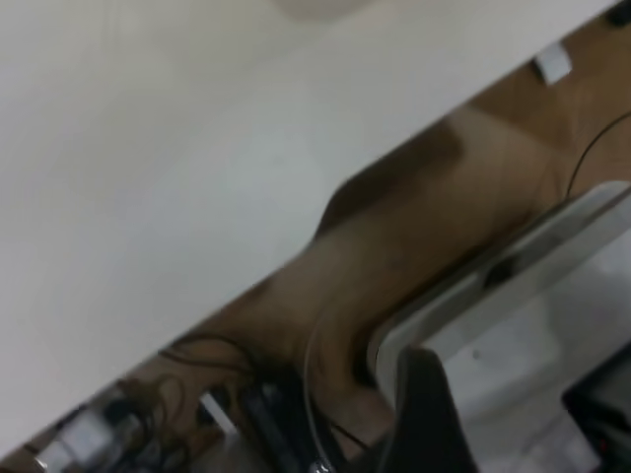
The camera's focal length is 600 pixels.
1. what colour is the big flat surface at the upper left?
off-white
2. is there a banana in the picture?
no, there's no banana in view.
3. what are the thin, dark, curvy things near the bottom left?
cables or cords
4. Looking at this photo, what's the depth of the point at (564, 47)? A rough figure will do.
127 centimeters
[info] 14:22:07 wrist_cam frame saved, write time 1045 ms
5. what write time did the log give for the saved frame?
the log gave a write time of 1045 ms.
